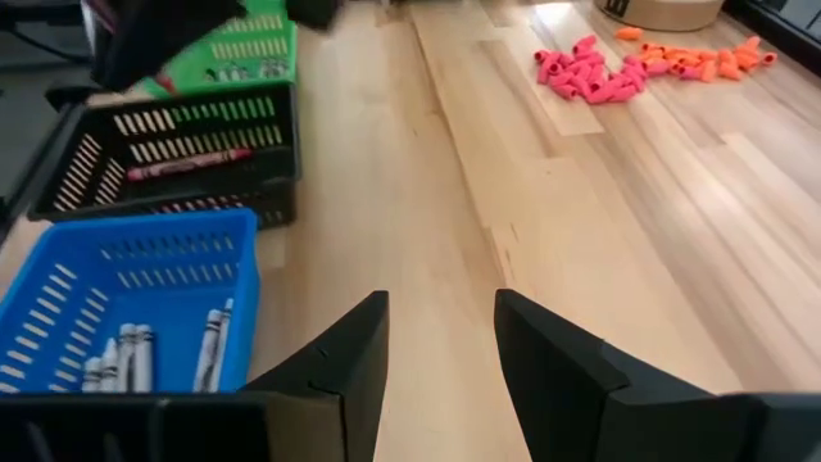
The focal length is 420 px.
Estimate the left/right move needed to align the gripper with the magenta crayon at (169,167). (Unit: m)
0.196 m to the left
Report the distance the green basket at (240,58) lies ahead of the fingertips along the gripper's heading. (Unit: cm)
about 36.5 cm
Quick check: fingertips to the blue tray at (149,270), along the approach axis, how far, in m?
about 0.126 m
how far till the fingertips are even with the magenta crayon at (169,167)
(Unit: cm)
about 22.2 cm
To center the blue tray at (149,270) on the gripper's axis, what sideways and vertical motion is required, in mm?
164 mm to the left, then 51 mm down
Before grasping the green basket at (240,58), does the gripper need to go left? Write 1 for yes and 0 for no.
1
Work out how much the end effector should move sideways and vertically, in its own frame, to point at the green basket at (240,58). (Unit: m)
0.183 m to the left, then 0.074 m up
